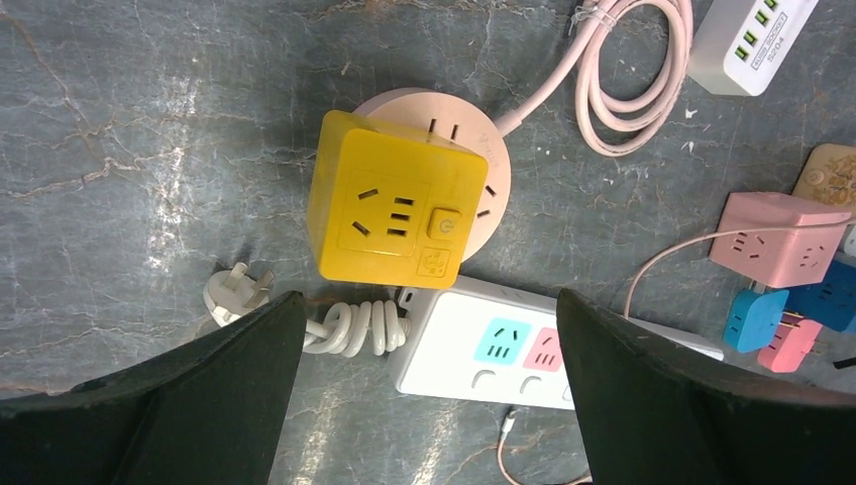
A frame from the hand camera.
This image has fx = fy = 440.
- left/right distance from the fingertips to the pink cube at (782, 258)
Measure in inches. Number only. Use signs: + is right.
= 10.2
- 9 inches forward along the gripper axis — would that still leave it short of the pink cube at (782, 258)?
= no
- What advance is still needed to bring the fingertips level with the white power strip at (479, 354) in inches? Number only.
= 1.8
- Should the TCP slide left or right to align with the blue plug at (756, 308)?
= right
